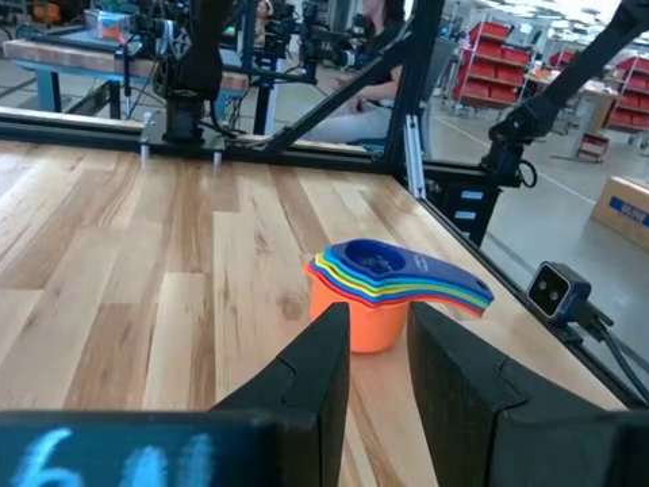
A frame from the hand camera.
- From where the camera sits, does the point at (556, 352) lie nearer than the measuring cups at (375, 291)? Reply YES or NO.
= NO
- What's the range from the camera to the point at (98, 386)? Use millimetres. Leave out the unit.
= 284
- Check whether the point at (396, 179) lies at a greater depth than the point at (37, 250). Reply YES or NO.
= YES
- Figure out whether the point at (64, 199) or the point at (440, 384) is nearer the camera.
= point at (440, 384)
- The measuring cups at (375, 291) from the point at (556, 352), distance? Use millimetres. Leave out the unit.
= 198
